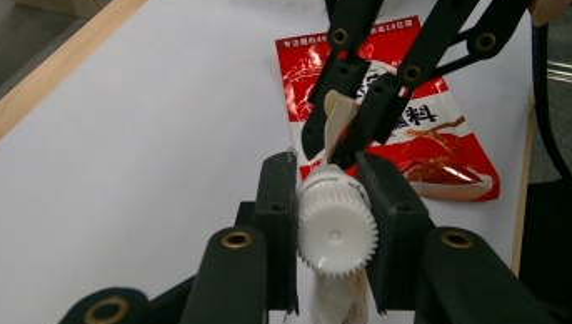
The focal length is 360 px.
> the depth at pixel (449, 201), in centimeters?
29.0cm
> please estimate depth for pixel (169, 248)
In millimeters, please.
297mm
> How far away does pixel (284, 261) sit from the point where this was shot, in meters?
0.079m
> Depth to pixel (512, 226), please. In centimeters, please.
27.3cm
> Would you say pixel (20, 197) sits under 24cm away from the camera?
No
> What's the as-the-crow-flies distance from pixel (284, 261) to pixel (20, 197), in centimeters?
36.5cm
